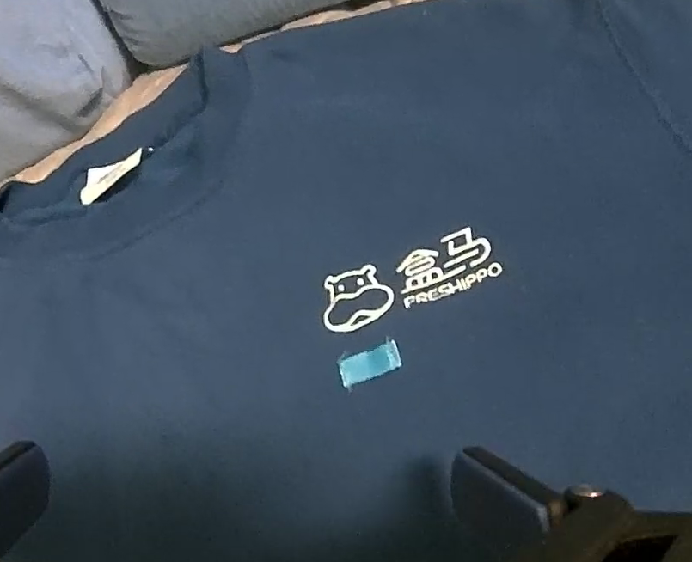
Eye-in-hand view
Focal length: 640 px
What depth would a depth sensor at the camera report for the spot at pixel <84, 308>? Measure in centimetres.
About 26.0 centimeters.
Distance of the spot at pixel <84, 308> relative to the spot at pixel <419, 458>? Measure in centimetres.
About 16.3 centimeters.
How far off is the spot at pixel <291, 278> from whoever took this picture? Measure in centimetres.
About 23.6 centimeters.
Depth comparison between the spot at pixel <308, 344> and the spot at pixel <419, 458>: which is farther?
The spot at pixel <308, 344>.
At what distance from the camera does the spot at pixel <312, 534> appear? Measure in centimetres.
About 17.2 centimeters.
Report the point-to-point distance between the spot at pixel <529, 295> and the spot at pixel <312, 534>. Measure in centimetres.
About 9.7 centimeters.
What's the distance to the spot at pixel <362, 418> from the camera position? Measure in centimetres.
About 19.1 centimeters.
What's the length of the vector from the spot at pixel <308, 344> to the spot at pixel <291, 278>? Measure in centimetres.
About 3.0 centimeters.
